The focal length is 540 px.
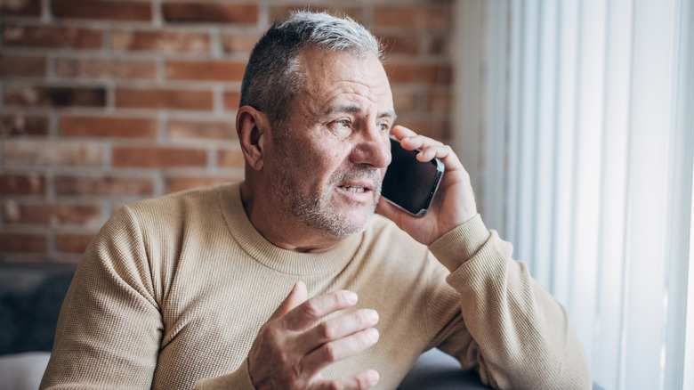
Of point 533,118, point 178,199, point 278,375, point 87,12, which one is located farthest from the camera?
point 87,12

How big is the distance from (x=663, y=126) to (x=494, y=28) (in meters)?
0.89

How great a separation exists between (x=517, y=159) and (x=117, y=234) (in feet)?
3.49

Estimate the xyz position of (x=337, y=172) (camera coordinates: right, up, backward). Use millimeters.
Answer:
(-18, 44, -1043)

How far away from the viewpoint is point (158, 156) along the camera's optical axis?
1905 mm

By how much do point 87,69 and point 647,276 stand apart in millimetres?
1777

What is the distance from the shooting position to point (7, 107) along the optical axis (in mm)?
1837

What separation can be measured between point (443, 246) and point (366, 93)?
0.34 meters

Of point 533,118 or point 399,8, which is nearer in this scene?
point 533,118

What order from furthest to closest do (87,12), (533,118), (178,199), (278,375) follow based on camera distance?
(87,12) > (533,118) > (178,199) > (278,375)

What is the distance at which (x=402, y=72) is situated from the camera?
1.96 metres

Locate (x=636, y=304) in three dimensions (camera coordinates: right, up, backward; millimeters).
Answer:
(547, -206, -1018)

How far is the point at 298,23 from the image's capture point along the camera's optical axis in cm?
108

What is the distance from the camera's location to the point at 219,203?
3.80 ft

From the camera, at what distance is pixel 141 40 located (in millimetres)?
1864

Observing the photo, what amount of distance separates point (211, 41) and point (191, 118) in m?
0.28

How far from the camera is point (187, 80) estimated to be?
1889 millimetres

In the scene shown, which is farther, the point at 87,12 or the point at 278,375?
the point at 87,12

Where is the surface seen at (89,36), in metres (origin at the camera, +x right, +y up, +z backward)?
(-0.88, 0.54, -1.85)

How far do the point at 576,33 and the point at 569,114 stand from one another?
18cm

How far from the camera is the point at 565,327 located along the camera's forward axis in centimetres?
108

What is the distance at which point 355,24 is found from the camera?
1.11 meters

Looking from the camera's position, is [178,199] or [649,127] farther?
[178,199]
